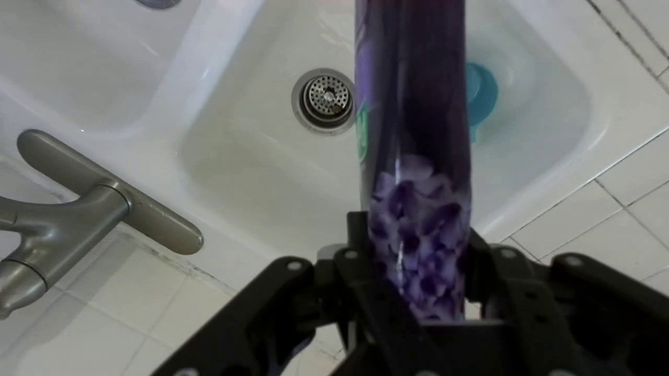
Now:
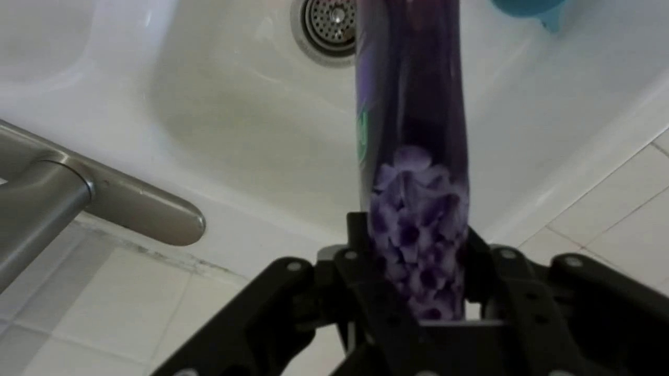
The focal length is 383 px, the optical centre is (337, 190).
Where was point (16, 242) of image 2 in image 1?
[80, 240]
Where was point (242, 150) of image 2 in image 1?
[239, 191]
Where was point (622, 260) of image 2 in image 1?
hidden
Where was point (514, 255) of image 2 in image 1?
on the gripper
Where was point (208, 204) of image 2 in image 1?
[208, 229]
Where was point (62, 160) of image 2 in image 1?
[114, 185]
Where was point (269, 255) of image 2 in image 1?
[246, 270]
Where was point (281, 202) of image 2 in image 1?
[260, 235]
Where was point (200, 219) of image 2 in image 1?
[200, 238]
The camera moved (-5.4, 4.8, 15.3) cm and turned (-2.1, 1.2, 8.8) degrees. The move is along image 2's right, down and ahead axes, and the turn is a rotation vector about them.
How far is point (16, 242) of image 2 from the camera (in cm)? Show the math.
Match in image 1: (80, 240)
Lens distortion: small
Without the rotation = (80, 240) rotated by (2.1, -1.2, -8.8) degrees = (80, 266)
Disparity in x = 80 - 16 = 64 px
Pixels from centre = 80 - 337 = -257 px
Depth = (focal length × move right - pixels from centre × move ahead) / disparity = (383 × (-5.4) - (-257) × 15.3) / 64 = (-2068.2 - (-3932.1)) / 64 = 1863.9 / 64 = 29.1 cm
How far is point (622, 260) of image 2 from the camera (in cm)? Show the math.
Match in image 1: hidden, so can't triangulate
Depth ≈ 40.3 cm
